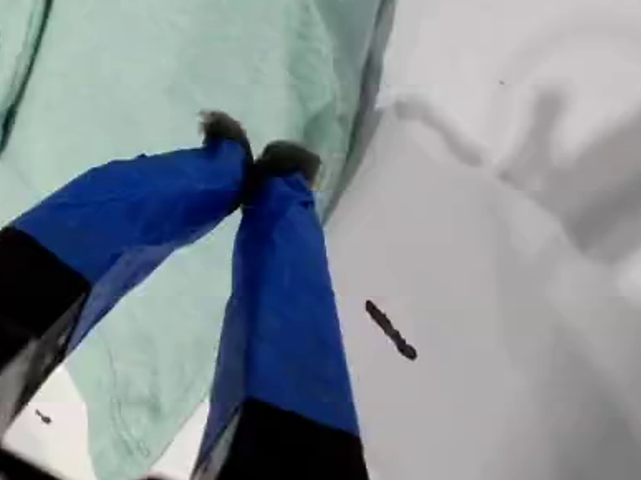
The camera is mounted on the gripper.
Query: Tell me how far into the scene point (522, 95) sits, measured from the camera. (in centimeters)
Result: 18.4 cm.
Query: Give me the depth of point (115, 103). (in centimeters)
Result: 28.1 cm.
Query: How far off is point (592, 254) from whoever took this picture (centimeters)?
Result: 17.7 cm.
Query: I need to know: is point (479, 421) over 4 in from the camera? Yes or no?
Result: Yes.
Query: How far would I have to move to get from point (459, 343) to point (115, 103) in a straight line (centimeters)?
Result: 15.2 cm.
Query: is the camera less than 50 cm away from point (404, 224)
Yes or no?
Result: Yes.
